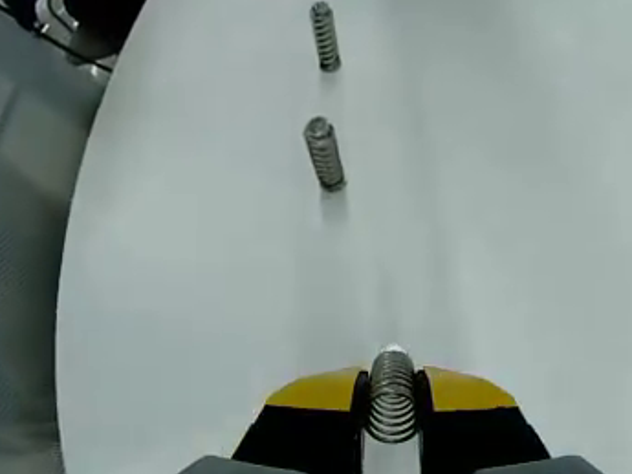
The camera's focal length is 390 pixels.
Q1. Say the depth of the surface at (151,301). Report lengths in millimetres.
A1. 232

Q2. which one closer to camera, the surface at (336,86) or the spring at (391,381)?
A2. spring at (391,381)

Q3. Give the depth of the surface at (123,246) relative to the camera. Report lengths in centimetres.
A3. 25.1

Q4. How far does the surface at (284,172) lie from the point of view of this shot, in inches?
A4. 9.7

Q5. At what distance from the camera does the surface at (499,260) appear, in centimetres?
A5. 20.2

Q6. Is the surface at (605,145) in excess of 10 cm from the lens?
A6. Yes

